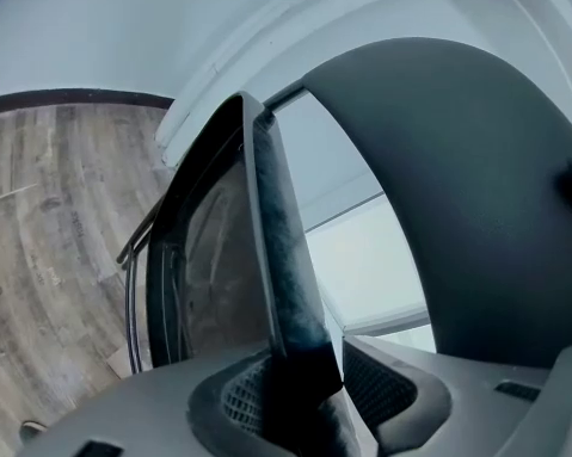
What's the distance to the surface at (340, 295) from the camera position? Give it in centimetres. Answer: roughly 128.9 cm
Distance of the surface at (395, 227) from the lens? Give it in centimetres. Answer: roughly 96.9 cm
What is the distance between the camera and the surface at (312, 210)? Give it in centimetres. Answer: roughly 86.5 cm
